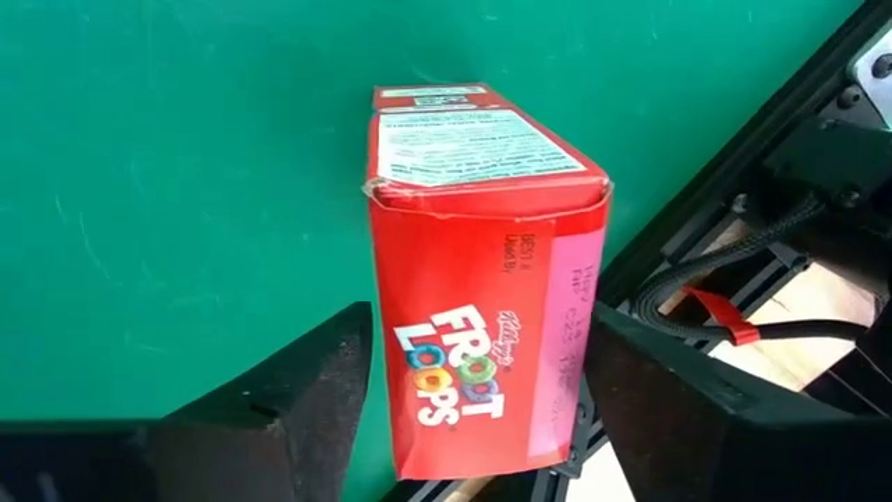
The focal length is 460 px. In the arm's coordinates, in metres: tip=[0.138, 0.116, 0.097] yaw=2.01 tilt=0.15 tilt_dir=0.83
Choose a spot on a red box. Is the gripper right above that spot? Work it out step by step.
Red box: at (481, 272)
Spot straight below the gripper: (488, 326)
Gap right in the image ≈ -0.006 m
Gap up in the image ≈ 0.028 m
Image right, in the arm's axes = (cos(yaw), sin(yaw)) = (cos(2.01), sin(2.01)) = (-0.425, 0.905)
Image up, in the arm's axes = (-sin(yaw), cos(yaw)) = (-0.905, -0.425)
Move = gap right * image right + gap up * image up = -0.006 * (-0.425, 0.905) + 0.028 * (-0.905, -0.425) = (-0.023, -0.017) m
Target = tip + move = (0.138, 0.116) + (-0.023, -0.017) = (0.115, 0.099) m
Length of the move = sqrt((-0.023)^2 + (-0.017)^2) = 0.029 m
Lined up (within 0.02 m)? 0.029 >= 0.02, so no
